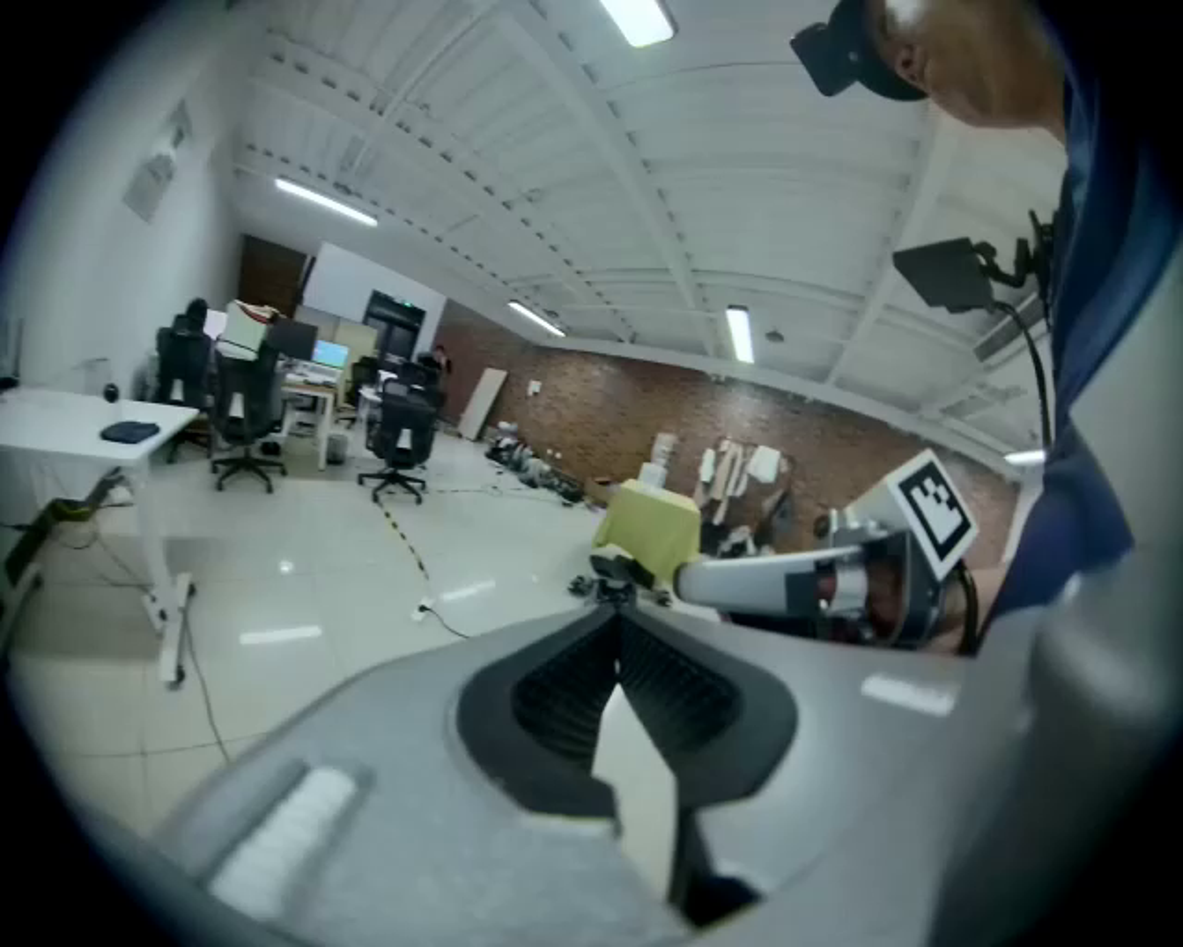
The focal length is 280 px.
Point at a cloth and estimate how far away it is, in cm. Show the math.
Location: (651, 524)
Edges: (608, 505), (697, 550)
Size in the image = √((697 − 608)² + (550 − 505)²) = 100 px
Actual size ≈ 67.5 cm
Distance = focal length × actual size ÷ size in the image = 280 × 67.5 ÷ 100 = 189.0 cm
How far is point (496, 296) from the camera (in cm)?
406.8
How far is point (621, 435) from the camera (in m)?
4.509
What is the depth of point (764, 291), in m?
2.229
